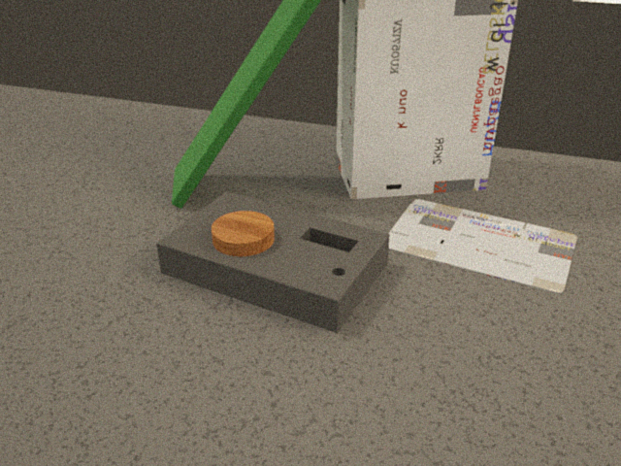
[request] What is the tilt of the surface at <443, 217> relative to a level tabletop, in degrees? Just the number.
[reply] 0
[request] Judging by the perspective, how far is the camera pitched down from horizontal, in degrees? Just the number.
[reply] 32
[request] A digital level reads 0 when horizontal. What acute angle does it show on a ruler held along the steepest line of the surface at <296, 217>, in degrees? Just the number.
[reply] 0
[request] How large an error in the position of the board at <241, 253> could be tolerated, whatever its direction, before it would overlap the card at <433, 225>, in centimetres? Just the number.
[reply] 1.2
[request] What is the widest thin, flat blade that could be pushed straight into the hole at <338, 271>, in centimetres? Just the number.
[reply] 0.6
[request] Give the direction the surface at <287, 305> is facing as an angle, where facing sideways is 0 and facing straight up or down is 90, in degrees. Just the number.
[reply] 0
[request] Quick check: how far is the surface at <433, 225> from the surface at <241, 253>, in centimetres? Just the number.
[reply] 10.8
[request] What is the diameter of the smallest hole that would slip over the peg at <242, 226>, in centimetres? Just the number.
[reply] 2.8
